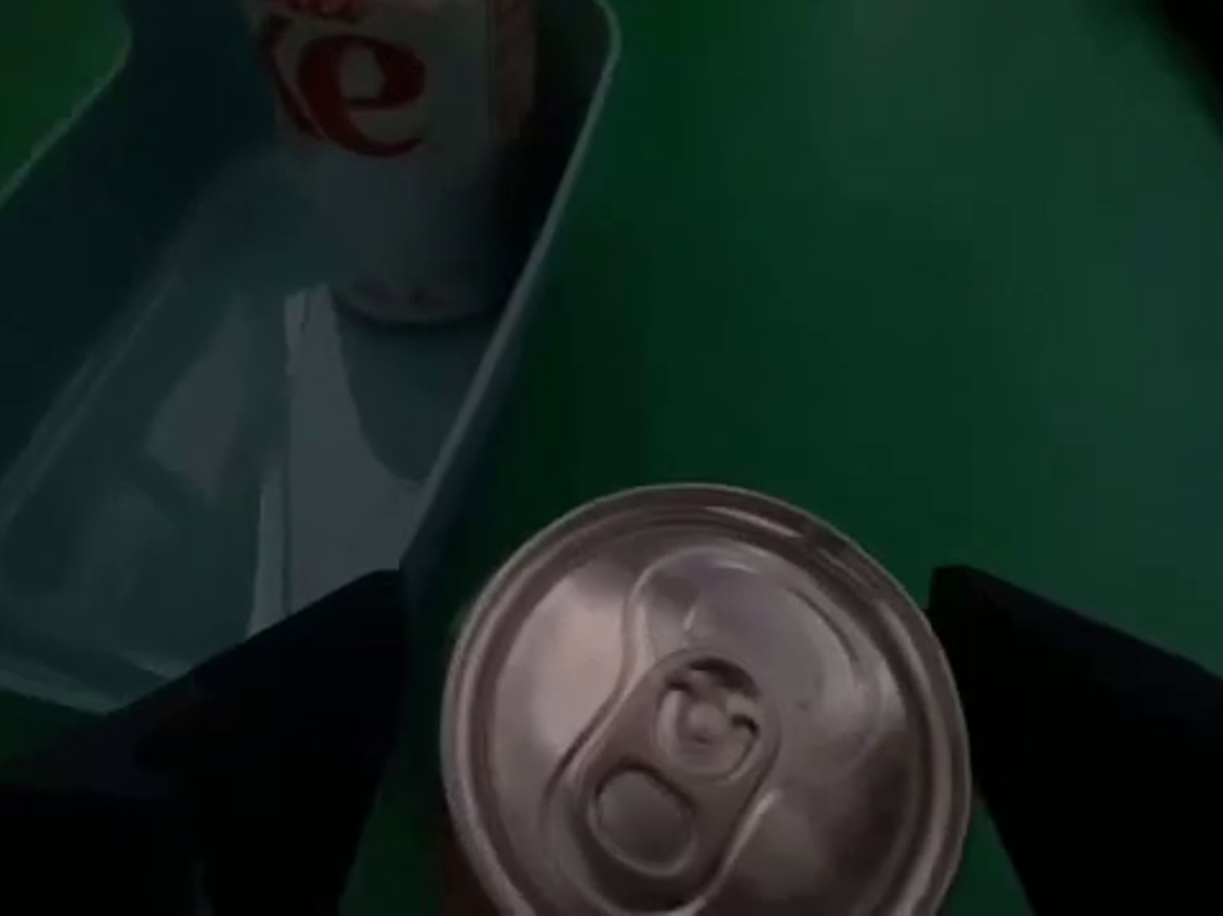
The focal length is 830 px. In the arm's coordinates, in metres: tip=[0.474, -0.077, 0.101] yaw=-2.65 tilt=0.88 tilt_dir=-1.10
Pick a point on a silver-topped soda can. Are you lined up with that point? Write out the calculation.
Silver-topped soda can: pixel (704, 699)
Where the gripper would land if lowered straight down: (643, 602)
Offset right in the picture ~ 0.004 m
Offset up in the picture ~ -0.017 m
Picture right, in the arm's axes = (cos(yaw), sin(yaw)) = (cos(-2.65), sin(-2.65)) = (-0.882, -0.472)
Picture up, in the arm's axes = (-sin(yaw), cos(yaw)) = (0.472, -0.882)
Move = offset right * picture right + offset up * picture up = 0.004 * (-0.882, -0.472) + (-0.017) * (0.472, -0.882) = (-0.012, 0.013) m
Goal = tip + move = (0.474, -0.077) + (-0.012, 0.013) = (0.462, -0.064) m
Distance to move = sqrt((-0.012)**2 + 0.013**2) = 0.018 m
Lined up (within 0.02 m)? 0.018 < 0.02, so yes
